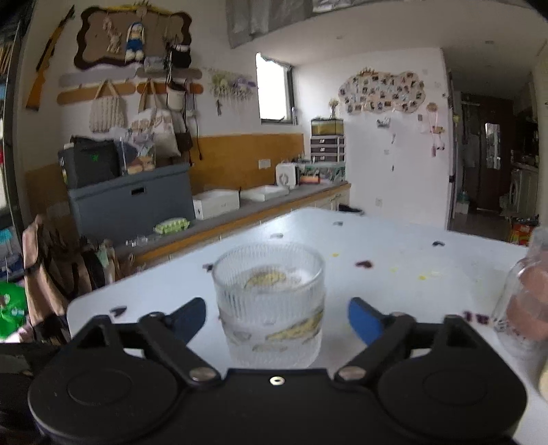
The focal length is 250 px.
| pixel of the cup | (271, 301) |
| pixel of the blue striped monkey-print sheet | can't see any blue striped monkey-print sheet |
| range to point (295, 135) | 2727mm |
